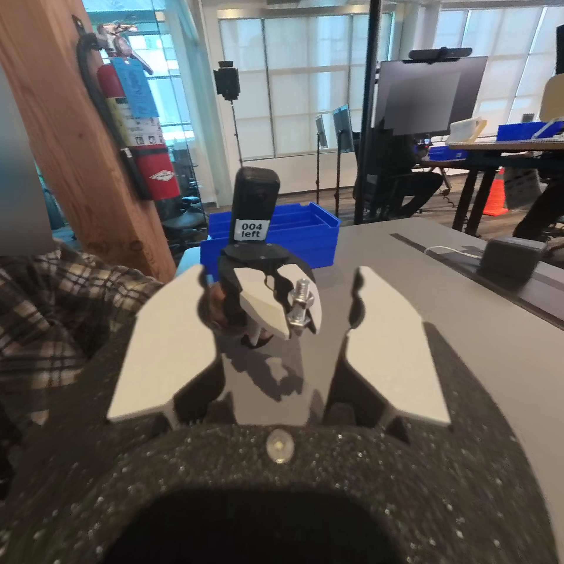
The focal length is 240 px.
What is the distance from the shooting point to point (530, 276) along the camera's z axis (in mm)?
427

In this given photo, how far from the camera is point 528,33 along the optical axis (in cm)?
449.8

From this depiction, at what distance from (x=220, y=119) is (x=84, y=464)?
16.078ft

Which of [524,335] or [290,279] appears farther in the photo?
[524,335]

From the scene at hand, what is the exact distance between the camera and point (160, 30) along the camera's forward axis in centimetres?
339.2

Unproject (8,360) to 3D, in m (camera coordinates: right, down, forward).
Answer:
(-0.267, 0.077, 0.231)

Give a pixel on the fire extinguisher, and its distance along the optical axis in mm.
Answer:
(143, 146), 610 mm

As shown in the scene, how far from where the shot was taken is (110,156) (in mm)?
587

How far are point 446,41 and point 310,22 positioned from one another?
2601 mm

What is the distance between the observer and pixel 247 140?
15.091 feet

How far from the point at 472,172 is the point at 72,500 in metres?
2.873

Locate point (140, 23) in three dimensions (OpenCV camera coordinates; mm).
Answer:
(-1973, -3608, 3301)

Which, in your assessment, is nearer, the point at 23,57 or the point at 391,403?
the point at 391,403

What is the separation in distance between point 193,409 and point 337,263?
1.665 feet

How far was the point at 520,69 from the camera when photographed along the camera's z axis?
4.779 m

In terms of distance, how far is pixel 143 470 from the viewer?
0.045 metres

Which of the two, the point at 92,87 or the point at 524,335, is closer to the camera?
the point at 524,335

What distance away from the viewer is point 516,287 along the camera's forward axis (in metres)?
0.412
